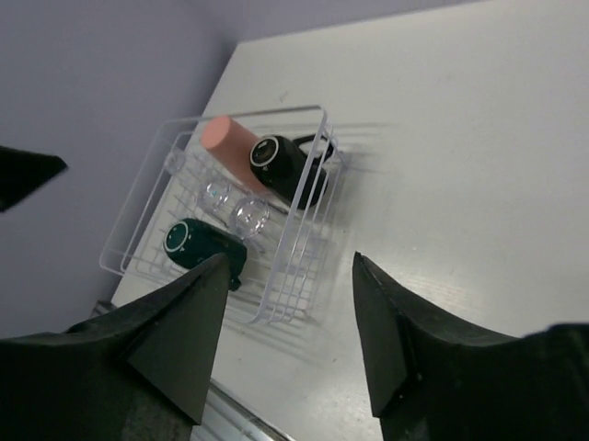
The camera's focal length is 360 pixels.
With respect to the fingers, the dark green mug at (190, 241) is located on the left.
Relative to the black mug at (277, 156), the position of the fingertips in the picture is lower.
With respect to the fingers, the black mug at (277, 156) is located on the left.
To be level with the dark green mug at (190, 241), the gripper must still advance 21.5 cm.
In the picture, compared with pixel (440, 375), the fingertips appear higher.
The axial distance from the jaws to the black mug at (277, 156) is 28.9 cm.
